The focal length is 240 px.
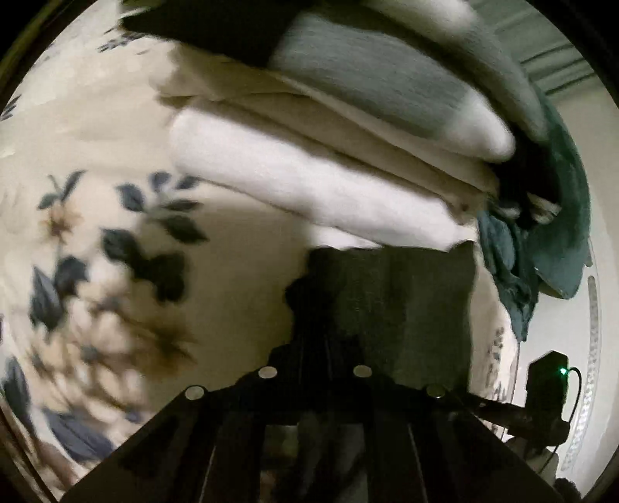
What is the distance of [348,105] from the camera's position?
101 millimetres

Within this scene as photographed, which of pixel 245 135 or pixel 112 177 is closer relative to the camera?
pixel 112 177

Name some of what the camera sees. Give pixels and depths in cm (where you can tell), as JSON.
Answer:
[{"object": "dark cloth", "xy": [406, 302], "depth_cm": 18.5}, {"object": "floral bedspread", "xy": [116, 116]}]

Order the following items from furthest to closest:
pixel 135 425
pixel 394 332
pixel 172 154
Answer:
1. pixel 394 332
2. pixel 172 154
3. pixel 135 425

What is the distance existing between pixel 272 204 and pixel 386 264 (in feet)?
0.333

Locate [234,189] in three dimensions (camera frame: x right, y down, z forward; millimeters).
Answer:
(-52, -53, 156)

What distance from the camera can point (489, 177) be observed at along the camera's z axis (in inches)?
4.79

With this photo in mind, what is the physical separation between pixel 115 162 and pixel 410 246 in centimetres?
24.0

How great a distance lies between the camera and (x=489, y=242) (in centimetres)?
34.1

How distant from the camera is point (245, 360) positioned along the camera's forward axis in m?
0.132

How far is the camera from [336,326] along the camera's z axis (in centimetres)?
15.6

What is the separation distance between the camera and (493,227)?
1.131 ft

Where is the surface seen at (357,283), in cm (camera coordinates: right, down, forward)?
(3.5, 1.3, 17.3)

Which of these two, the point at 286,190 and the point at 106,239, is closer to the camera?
the point at 106,239

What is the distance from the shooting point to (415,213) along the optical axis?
0.185 metres

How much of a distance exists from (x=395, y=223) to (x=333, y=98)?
11.8 cm

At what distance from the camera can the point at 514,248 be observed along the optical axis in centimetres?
35.9

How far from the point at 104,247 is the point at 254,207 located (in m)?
0.103
